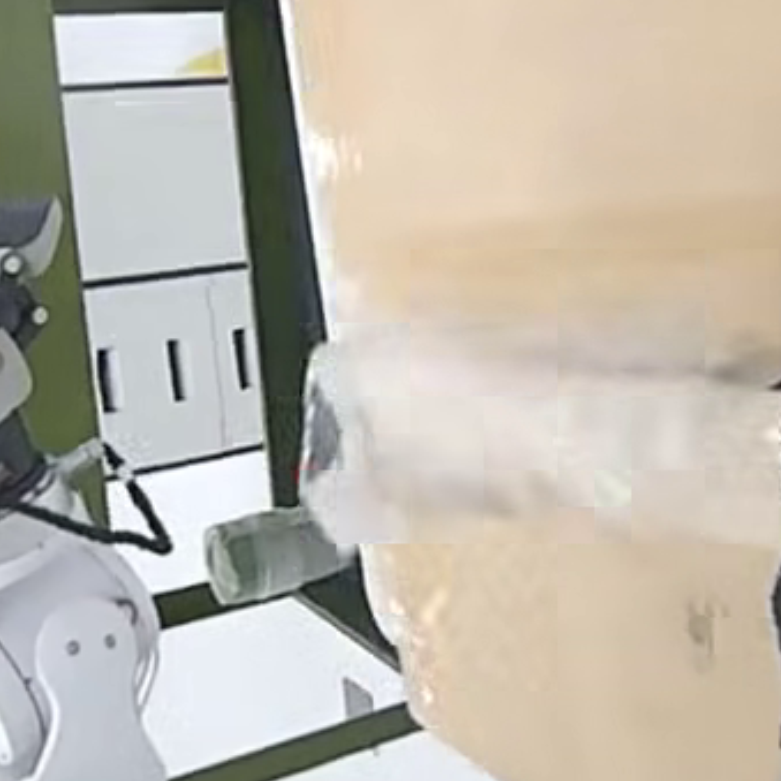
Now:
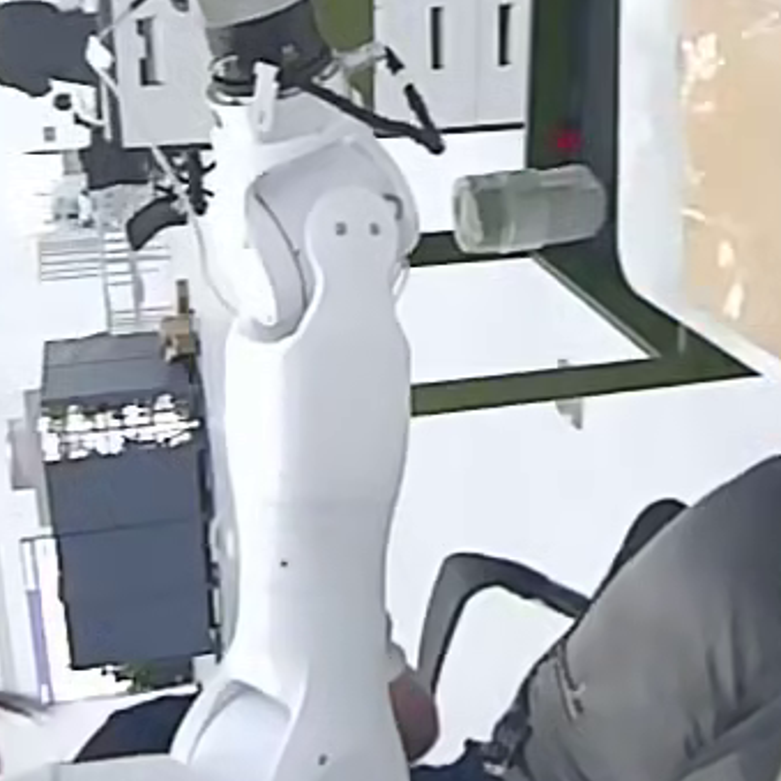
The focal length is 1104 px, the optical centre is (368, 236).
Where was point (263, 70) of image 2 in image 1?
out of view
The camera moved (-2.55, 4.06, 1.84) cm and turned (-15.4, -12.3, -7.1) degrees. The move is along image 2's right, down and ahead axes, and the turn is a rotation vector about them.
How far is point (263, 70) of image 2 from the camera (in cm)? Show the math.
In image 1: out of view, so can't triangulate
Depth: about 52.3 cm
